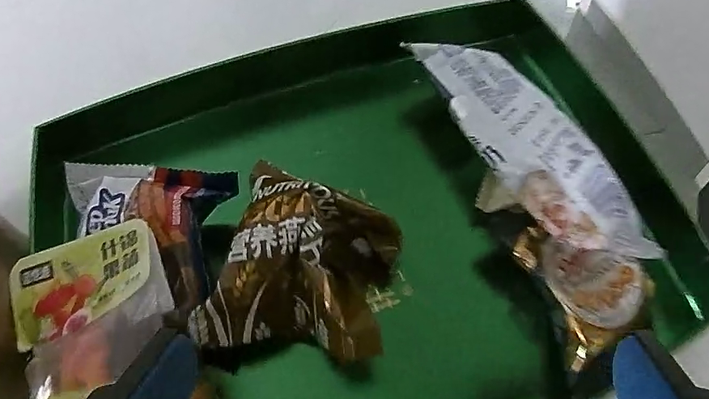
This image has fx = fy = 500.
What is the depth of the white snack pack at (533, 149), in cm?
22.0
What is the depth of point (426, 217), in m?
0.23
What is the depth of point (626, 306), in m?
0.19
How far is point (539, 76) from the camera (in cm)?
28.8
